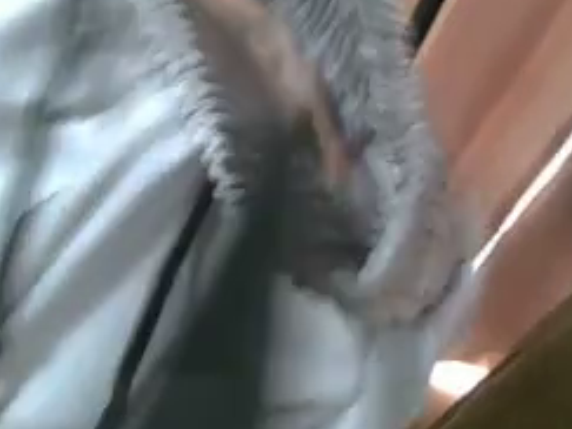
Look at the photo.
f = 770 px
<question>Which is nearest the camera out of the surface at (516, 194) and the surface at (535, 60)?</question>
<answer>Pretty sure it's the surface at (535, 60).</answer>
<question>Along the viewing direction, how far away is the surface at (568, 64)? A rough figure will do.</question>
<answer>The camera is 32 in from the surface at (568, 64).</answer>
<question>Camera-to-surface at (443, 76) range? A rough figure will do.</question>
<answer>Around 38 in.</answer>
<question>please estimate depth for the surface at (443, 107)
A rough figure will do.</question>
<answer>Approximately 39 in.</answer>
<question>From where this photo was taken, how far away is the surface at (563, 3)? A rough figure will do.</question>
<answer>Roughly 30 in.</answer>
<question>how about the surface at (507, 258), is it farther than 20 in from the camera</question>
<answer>Yes.</answer>
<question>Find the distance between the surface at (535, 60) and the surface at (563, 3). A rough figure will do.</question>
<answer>That's roughly 3 in.</answer>
